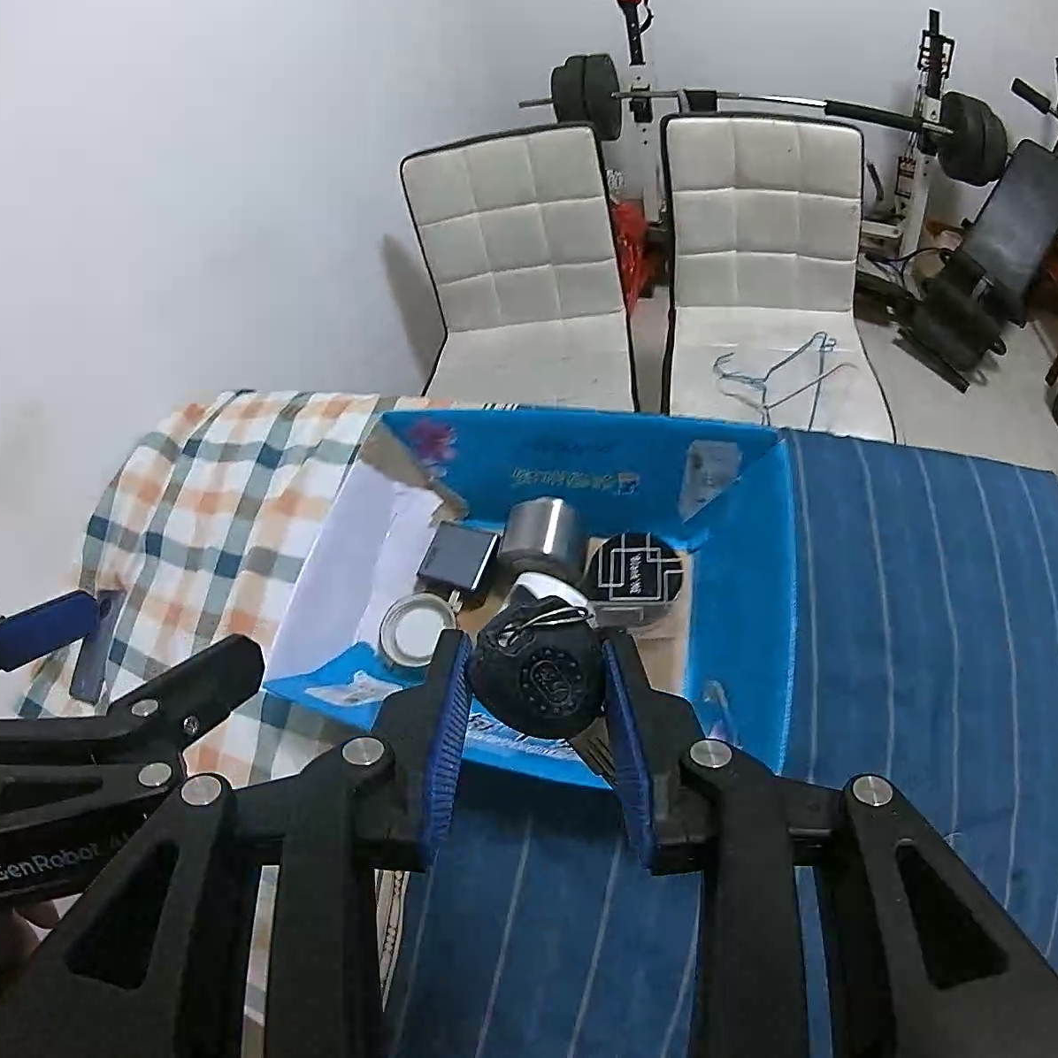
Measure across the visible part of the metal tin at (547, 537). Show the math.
Real size ≈ 6.4 cm
Endpoints: (505, 528), (585, 546)
Size in pixels = √((585 − 505)² + (546 − 528)²) = 82 px
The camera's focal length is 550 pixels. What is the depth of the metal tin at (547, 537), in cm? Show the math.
Depth = focal length × real size / size in pixels = 550 × 6.4 / 82 = 42.9 cm
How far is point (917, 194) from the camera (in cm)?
130.8
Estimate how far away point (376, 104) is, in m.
0.961
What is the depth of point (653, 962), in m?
0.279
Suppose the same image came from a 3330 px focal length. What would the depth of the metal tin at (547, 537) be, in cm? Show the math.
Depth = focal length × real size / size in pixels = 3330 × 6.4 / 82 = 259.9 cm
